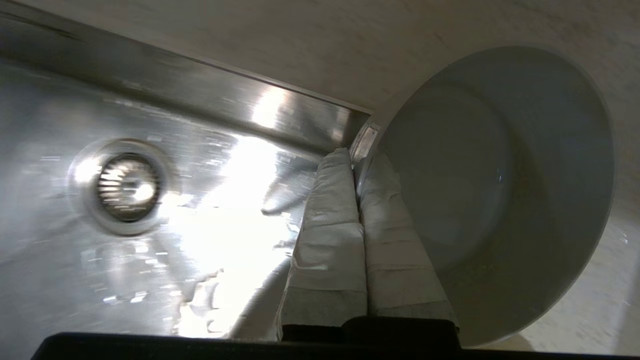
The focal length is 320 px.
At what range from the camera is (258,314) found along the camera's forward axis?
15.68 inches

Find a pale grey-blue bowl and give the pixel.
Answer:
(500,190)

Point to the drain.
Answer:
(127,188)

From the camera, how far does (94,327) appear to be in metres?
0.385

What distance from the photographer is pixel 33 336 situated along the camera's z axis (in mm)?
380

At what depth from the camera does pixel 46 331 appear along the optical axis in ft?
1.250

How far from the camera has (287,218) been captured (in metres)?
0.396
